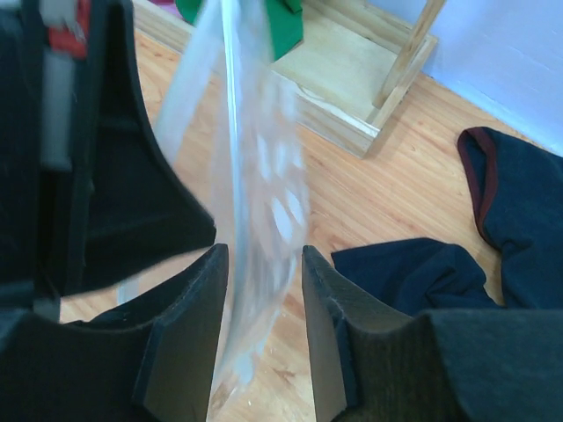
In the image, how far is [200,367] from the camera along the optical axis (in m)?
0.096

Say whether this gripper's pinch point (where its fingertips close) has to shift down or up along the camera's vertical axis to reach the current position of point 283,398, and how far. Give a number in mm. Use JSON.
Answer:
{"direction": "down", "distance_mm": 175}

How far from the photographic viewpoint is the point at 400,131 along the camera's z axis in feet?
1.672

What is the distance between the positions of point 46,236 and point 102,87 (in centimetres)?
4.8

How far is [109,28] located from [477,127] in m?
0.526

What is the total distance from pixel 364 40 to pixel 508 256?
0.403m

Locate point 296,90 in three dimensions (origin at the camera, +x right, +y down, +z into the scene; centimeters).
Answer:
(2.4, -15.6, 45.1)

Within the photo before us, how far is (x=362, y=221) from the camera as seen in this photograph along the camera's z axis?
0.441m

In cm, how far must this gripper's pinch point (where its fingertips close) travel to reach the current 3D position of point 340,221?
30.1

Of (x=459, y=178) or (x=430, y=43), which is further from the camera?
(x=430, y=43)

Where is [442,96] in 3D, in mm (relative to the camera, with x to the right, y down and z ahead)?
(264, -182, 550)

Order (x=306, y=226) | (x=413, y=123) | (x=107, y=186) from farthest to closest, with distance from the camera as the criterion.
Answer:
(x=413, y=123) → (x=306, y=226) → (x=107, y=186)

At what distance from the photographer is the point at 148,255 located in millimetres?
149

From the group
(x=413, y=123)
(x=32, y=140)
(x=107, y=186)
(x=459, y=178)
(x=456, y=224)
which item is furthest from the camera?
(x=413, y=123)

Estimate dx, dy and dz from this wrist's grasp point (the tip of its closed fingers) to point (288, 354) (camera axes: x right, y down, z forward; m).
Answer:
(0.016, 0.137, 0.216)

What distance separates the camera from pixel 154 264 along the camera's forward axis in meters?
0.151

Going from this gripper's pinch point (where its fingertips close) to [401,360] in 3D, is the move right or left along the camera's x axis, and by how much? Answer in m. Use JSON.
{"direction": "right", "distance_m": 0.021}

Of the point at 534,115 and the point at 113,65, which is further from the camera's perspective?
the point at 534,115

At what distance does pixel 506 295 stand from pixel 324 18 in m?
0.502

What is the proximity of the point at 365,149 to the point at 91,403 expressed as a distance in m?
0.449

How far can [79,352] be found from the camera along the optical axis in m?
0.044

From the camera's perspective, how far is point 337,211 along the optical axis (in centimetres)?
44.3

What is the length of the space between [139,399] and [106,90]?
0.088 metres

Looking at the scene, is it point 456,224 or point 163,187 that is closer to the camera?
point 163,187

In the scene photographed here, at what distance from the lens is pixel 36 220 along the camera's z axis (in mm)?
87

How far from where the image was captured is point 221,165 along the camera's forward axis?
451mm

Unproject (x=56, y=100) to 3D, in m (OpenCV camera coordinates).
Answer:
(-0.055, -0.027, 0.083)
